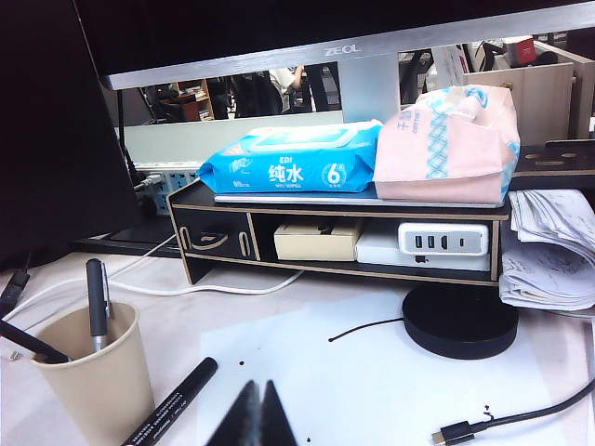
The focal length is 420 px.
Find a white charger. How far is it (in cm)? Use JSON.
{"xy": [420, 239], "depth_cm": 39.4}
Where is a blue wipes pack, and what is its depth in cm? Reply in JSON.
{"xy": [317, 158], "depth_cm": 41.6}
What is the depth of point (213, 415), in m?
0.337
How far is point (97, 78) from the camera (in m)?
0.532
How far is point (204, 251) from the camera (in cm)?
50.2
